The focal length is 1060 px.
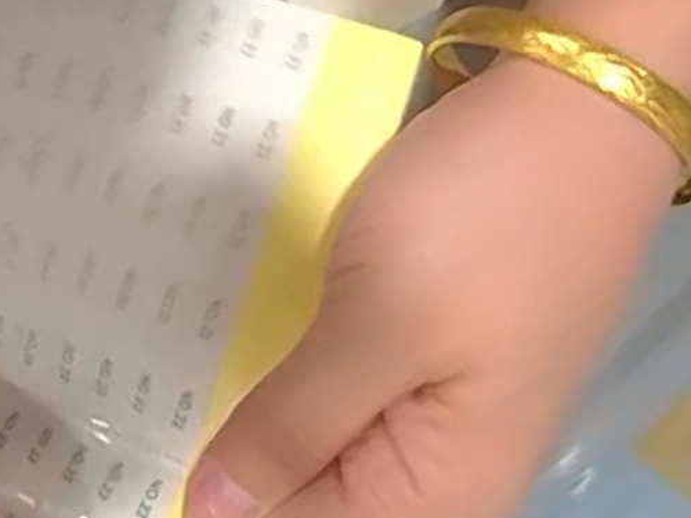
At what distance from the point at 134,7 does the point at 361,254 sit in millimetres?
83

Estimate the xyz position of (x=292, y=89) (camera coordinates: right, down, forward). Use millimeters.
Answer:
(-12, -36, 223)

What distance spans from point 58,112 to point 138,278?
1.67 inches

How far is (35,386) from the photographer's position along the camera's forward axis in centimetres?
23.2

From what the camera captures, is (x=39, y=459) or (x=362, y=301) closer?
(x=362, y=301)

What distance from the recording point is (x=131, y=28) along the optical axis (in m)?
0.23

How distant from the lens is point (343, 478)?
200 mm

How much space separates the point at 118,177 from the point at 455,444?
0.301 feet

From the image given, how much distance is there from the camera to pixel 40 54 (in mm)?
231

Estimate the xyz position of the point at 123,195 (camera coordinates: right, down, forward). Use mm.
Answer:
(-48, -14, 225)

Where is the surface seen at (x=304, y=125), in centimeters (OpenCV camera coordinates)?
(-0.9, -2.8, 22.1)

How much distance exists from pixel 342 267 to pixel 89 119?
0.244 feet

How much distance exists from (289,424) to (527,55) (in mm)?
78

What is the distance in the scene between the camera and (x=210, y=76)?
0.22 meters

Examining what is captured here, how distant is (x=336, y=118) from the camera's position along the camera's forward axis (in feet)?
0.73

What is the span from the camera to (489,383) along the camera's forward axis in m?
0.19

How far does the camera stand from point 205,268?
0.22 meters

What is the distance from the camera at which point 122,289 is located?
0.734 ft

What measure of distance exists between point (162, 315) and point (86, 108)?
49 millimetres
